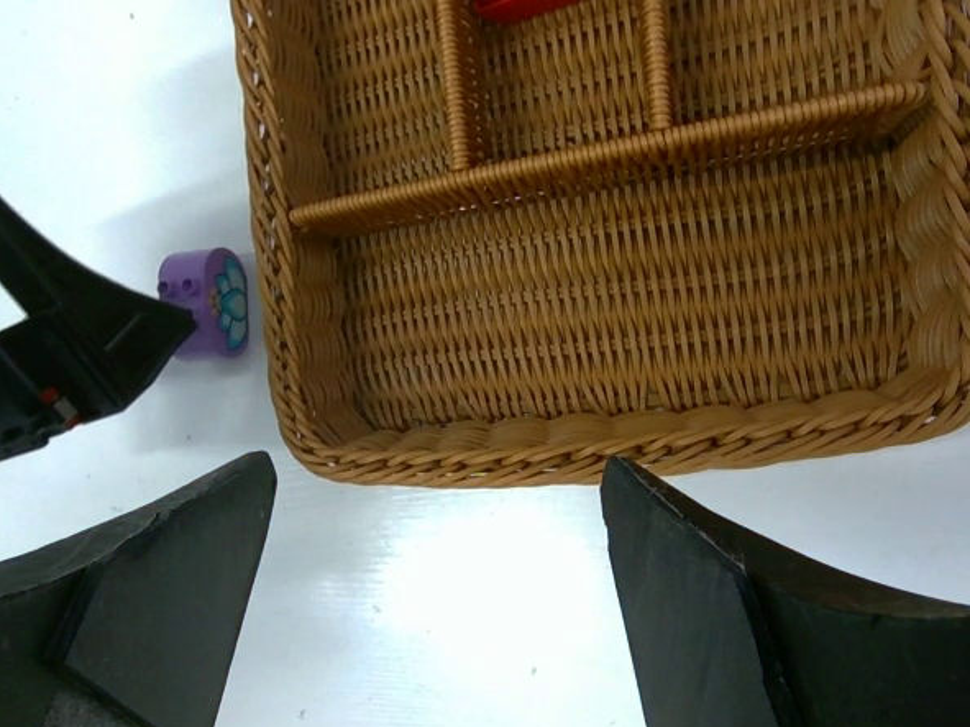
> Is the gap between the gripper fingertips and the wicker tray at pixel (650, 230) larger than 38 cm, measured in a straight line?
no
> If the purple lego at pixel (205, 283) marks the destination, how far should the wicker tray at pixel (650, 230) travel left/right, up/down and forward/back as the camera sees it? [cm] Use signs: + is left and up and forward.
22.6, -1.7, 4.4
